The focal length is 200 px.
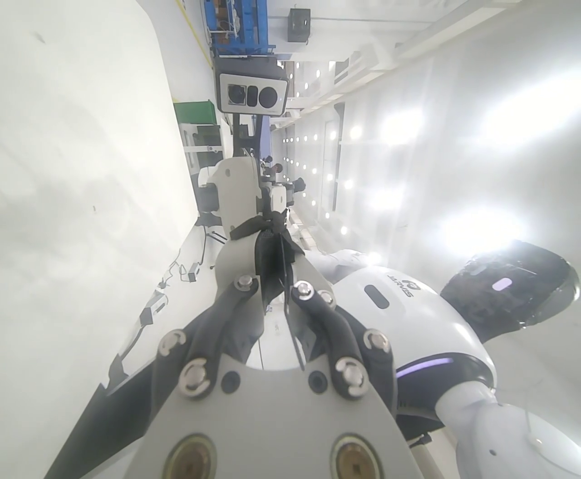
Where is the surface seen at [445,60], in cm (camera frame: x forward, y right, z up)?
(355.7, 292.1, 312.0)

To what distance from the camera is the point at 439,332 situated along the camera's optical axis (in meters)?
0.362

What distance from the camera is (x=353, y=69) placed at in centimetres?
476.0

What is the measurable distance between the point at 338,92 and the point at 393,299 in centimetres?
658.5

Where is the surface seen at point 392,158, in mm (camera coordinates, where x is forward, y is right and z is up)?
(4664, 2598, 1817)

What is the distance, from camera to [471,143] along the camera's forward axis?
3.347 meters

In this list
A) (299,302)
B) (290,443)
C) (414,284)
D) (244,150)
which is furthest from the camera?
(414,284)

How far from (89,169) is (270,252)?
34.4 centimetres

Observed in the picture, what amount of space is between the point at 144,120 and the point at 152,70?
0.170 metres

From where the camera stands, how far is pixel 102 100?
0.341 meters

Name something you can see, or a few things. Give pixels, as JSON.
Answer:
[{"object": "thin black zip tie", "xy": [286, 295]}]

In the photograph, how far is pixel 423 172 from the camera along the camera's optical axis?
4.077 meters

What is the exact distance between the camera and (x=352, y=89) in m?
5.337

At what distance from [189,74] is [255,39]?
2.247 m

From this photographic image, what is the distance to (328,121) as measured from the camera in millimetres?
6262

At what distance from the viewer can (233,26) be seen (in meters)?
4.010

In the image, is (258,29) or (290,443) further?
(258,29)

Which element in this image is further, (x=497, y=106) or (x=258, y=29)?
(x=258, y=29)
